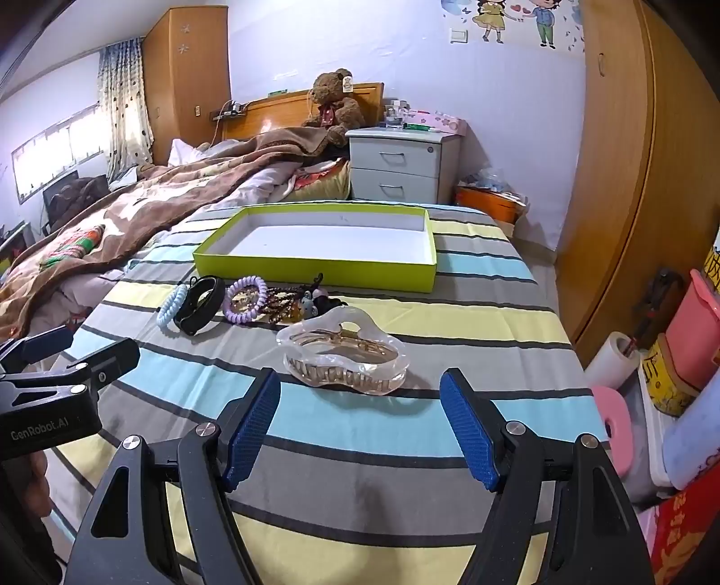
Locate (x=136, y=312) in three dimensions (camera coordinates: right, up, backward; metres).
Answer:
(-0.270, -0.013, -0.257)

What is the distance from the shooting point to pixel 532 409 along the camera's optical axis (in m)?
0.164

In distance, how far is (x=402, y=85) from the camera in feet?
3.737

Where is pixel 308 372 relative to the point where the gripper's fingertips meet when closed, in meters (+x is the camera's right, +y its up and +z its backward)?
(-0.035, -0.011, -0.052)

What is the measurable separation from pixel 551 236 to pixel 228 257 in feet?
5.000

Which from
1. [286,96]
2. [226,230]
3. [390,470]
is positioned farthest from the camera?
[286,96]

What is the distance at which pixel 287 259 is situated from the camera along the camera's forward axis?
0.267 metres

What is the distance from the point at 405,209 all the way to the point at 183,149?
2.082 metres

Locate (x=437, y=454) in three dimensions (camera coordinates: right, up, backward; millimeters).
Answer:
(49, -95, -149)

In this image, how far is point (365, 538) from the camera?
4.32 inches

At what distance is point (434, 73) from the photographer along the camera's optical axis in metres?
1.019

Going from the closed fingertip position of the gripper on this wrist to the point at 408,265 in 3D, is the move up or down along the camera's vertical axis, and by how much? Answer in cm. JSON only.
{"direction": "up", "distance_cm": 7.1}

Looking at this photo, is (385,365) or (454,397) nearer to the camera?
(454,397)

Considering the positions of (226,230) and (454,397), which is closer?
(454,397)

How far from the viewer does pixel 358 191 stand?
114.7 cm

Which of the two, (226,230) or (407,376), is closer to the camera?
(407,376)

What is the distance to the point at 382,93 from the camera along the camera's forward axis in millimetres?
1155

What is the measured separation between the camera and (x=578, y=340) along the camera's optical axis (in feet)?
2.113

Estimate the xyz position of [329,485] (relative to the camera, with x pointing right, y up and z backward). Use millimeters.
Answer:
(-17, -107, -136)

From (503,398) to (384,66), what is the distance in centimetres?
166.0

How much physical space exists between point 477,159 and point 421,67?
0.588 meters

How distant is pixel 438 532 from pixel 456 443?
0.061 m

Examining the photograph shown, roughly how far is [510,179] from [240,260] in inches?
54.76

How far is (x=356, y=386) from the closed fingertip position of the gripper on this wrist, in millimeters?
59

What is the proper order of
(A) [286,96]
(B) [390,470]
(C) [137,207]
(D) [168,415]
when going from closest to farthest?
(B) [390,470] → (D) [168,415] → (C) [137,207] → (A) [286,96]

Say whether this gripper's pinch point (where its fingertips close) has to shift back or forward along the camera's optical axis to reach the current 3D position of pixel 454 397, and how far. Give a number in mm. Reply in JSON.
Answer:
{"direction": "back", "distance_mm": 31}

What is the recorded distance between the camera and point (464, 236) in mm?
369
